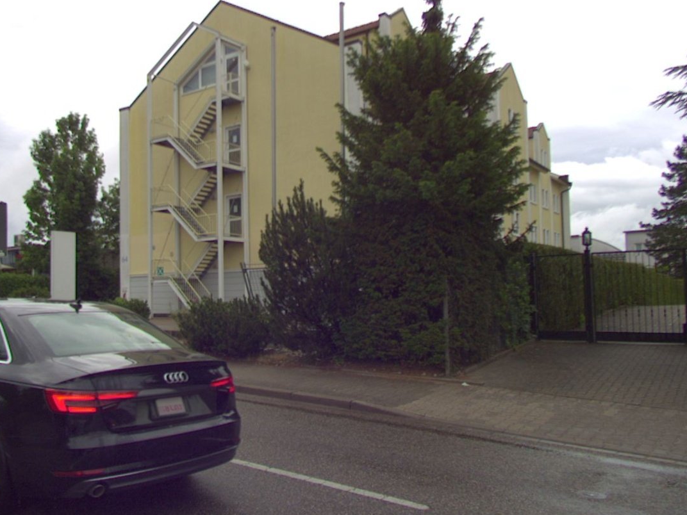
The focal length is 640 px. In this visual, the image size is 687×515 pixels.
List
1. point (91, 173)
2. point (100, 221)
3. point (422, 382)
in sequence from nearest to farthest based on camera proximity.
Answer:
point (422, 382), point (91, 173), point (100, 221)

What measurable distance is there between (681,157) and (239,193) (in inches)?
1707

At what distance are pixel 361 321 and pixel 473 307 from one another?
1.87m

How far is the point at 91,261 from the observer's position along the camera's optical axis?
3625 cm

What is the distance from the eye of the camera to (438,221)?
34.4ft

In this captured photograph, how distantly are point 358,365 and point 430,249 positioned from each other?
7.67 ft

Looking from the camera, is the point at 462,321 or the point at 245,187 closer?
the point at 462,321

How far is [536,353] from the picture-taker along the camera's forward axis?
532 inches

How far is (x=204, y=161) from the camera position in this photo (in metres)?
28.6

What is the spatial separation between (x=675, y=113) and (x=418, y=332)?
5810mm

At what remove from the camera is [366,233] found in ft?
36.6

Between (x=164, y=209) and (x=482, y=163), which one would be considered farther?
(x=164, y=209)

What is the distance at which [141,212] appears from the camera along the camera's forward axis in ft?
105

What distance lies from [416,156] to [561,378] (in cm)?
407

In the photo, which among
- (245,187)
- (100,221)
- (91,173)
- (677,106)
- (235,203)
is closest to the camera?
(677,106)

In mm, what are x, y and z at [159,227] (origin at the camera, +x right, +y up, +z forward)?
(-9266, 1520, 31339)

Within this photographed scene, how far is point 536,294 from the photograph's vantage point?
48.7 feet

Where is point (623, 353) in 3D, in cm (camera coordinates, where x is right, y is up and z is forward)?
(511, -175, 1300)

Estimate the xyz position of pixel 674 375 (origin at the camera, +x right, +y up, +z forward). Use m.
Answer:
(5.02, -1.77, 10.94)

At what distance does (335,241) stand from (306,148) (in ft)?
55.0

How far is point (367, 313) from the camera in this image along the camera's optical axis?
1113 cm

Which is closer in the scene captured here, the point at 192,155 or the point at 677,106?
the point at 677,106

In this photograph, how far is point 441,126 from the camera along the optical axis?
10397 millimetres
